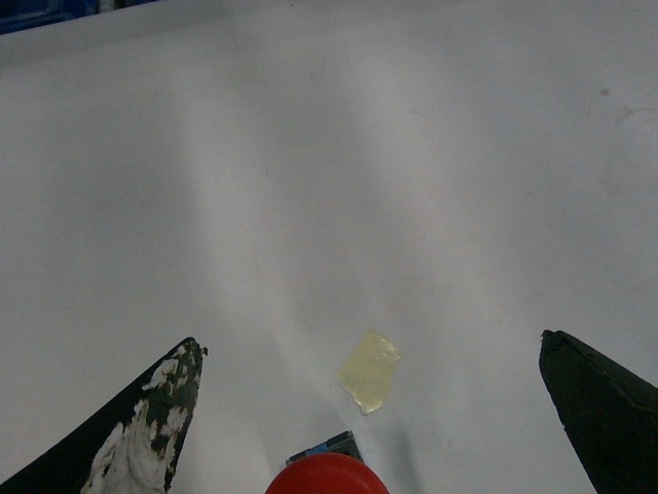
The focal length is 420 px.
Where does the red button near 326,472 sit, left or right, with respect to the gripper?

Left

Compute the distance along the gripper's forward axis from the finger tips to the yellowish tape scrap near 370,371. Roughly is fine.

~6 centimeters

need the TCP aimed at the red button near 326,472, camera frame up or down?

Down

